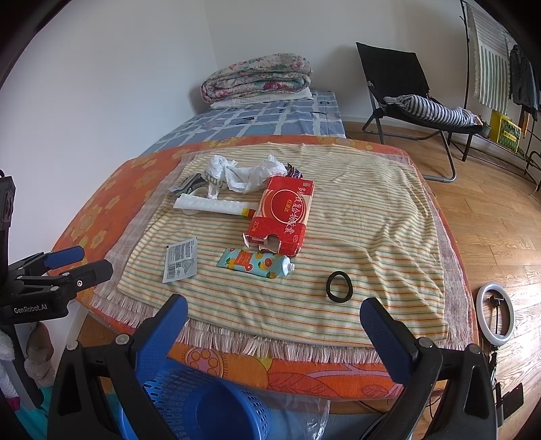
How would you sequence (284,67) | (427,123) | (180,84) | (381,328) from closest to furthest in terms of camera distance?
(381,328)
(427,123)
(284,67)
(180,84)

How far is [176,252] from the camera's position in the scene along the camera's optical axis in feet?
1.045

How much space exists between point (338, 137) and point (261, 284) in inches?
21.71

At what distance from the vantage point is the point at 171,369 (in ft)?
0.922

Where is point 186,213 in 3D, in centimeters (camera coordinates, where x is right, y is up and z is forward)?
(-16.8, 4.3, 38.0)

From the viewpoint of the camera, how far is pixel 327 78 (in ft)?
4.374

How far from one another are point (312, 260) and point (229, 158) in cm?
36.7

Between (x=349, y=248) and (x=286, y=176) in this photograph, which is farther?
(x=286, y=176)

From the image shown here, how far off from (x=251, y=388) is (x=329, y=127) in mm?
809

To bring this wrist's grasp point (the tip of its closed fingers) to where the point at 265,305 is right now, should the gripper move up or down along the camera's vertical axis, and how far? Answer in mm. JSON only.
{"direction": "down", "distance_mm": 50}

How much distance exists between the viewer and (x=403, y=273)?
246 millimetres

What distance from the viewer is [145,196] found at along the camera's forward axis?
49.3cm

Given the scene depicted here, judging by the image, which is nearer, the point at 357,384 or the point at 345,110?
the point at 357,384

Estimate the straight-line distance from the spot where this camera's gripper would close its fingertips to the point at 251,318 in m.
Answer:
0.129

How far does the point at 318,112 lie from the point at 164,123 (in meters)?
0.908

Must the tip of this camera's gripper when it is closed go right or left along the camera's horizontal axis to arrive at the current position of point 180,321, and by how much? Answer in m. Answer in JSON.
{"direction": "left", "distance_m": 0.050}

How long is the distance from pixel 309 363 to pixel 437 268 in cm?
22.7

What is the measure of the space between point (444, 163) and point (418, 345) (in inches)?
61.70

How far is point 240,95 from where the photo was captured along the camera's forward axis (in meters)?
1.142

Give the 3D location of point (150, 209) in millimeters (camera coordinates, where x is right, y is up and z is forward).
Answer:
(-287, 63, 427)

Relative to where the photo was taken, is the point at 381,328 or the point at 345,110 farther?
the point at 345,110

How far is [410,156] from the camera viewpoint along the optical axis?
1088 millimetres

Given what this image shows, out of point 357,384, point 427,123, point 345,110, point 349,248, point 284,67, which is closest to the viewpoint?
point 357,384

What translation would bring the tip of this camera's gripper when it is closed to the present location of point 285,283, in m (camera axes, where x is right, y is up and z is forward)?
(0.016, -0.025, 0.132)

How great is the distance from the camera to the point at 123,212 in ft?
1.510

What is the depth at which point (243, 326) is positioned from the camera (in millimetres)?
232

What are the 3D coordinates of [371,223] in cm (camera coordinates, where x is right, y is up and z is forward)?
(16.5, 2.0, 31.7)
